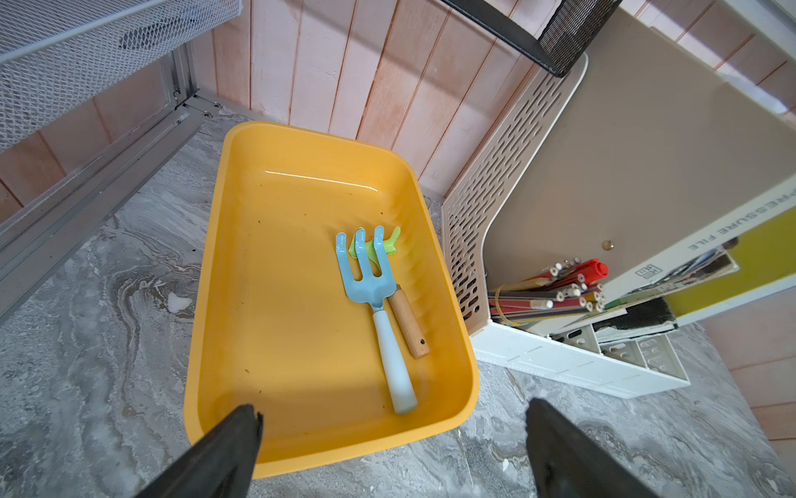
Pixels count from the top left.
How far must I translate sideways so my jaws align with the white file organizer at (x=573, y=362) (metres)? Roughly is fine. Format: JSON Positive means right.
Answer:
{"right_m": 0.22}
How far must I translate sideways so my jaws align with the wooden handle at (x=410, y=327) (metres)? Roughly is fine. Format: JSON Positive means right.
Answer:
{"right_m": 0.02}
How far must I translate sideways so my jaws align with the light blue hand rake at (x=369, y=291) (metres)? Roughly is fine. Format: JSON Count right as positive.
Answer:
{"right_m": -0.03}
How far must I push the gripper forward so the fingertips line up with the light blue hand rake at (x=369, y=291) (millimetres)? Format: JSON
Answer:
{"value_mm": 225}
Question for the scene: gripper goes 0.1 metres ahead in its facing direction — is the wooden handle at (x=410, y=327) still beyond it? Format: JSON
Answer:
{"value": true}
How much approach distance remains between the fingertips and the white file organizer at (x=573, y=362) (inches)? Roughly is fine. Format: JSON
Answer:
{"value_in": 7}
